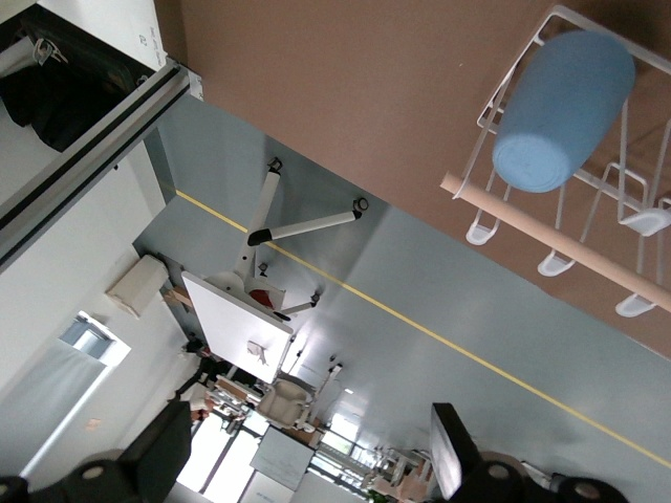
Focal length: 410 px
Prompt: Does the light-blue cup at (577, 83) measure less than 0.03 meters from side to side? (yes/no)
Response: No.

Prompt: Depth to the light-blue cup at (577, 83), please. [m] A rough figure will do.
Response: About 0.28 meters.

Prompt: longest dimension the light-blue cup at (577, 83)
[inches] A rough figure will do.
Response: About 5 inches.

